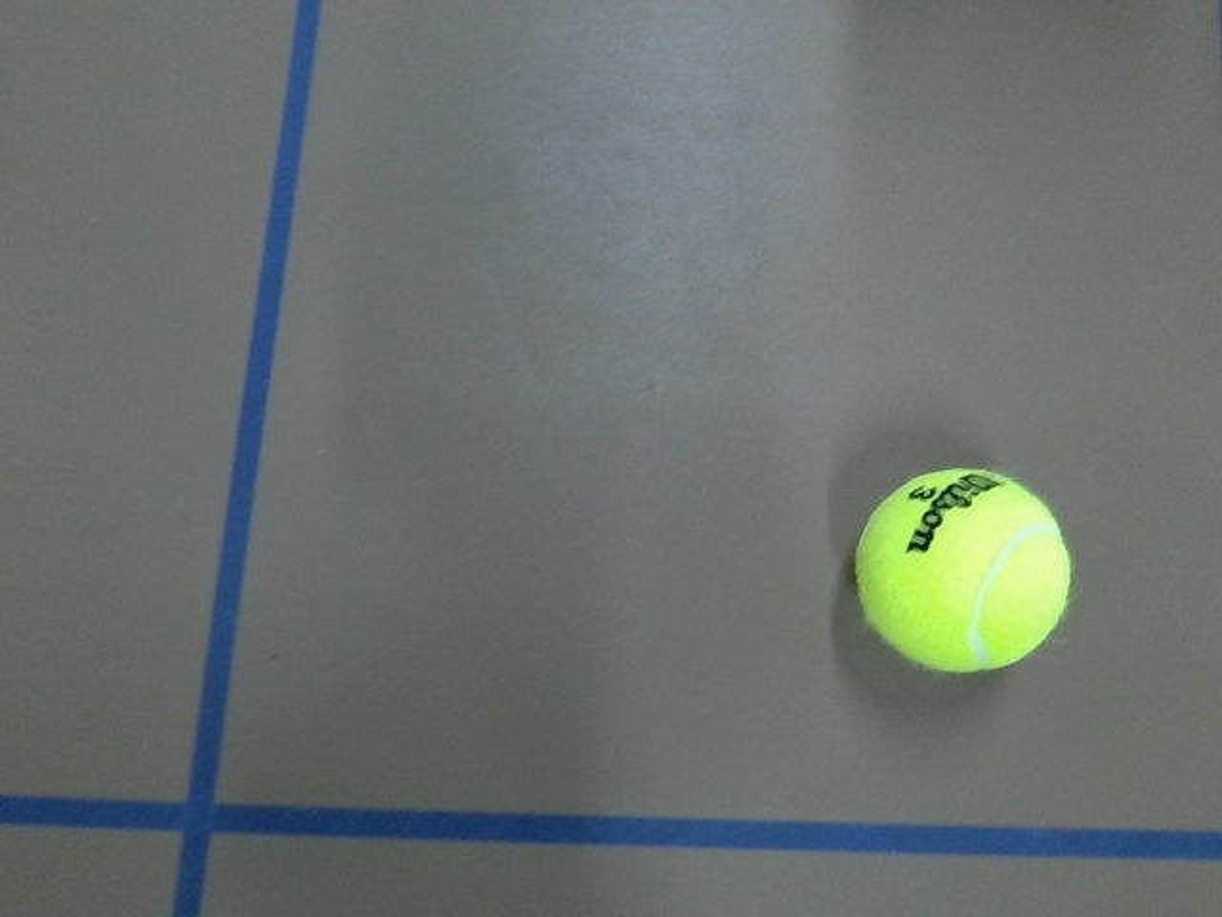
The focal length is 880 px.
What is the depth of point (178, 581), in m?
0.333
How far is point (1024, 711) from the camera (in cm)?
33.1
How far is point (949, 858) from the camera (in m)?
0.320
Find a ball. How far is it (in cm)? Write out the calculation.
Location: (961, 553)
Endpoints: (963, 469), (963, 671)
Size in the image = 671 − 469 = 202 px
Real size ≈ 6.7 cm
Distance from the camera = focal length × real size ÷ size in the image = 880 × 6.7 ÷ 202 = 29.2 cm
